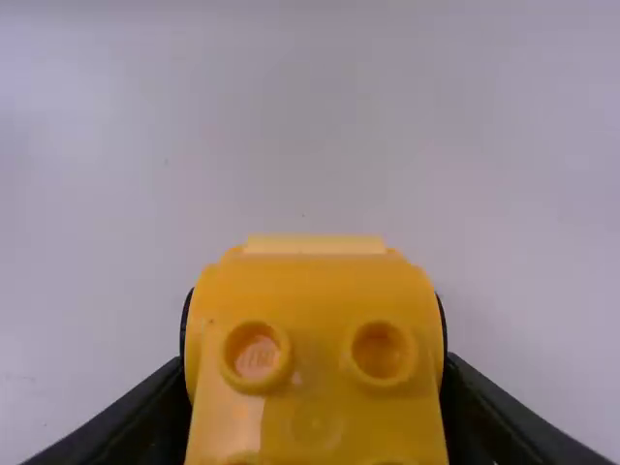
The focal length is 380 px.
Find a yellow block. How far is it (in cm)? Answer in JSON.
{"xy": [315, 338], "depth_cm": 6.6}
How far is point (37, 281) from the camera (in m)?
0.122
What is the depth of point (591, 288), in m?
0.123
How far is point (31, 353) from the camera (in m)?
0.110
